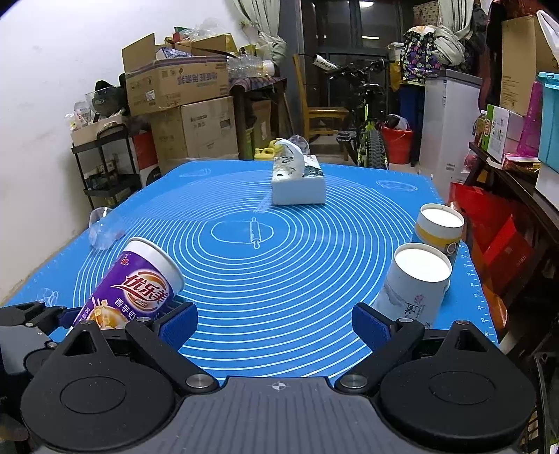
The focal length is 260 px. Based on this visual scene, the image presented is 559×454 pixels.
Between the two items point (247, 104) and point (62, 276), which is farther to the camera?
point (247, 104)

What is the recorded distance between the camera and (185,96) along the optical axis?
0.886 metres

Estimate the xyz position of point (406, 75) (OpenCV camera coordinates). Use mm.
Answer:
(895, -1211, 1402)

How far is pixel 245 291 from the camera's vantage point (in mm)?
261

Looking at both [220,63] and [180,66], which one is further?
[220,63]

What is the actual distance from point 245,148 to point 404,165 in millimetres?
1208

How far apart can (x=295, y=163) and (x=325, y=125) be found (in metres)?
1.881

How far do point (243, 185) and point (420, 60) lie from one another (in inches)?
70.40

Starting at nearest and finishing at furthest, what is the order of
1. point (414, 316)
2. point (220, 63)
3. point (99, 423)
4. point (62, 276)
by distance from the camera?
point (99, 423) < point (414, 316) < point (62, 276) < point (220, 63)

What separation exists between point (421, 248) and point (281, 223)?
0.707 ft

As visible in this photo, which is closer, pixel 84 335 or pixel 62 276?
pixel 84 335

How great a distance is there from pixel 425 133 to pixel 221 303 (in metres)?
1.756

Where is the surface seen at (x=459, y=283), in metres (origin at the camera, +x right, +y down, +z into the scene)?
(0.202, 0.042, 0.241)

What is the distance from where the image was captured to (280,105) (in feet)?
5.597

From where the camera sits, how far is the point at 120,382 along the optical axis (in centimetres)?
4.8

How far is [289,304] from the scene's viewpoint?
243 mm

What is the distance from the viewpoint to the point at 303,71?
1790 mm

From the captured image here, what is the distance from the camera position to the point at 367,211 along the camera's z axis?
1.262 ft

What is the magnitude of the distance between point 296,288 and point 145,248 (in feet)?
0.490

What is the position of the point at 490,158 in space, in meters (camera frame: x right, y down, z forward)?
(0.736, -0.305, 0.652)

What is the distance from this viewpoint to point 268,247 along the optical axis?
321mm

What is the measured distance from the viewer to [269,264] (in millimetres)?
294

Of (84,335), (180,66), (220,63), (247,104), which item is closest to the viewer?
(84,335)
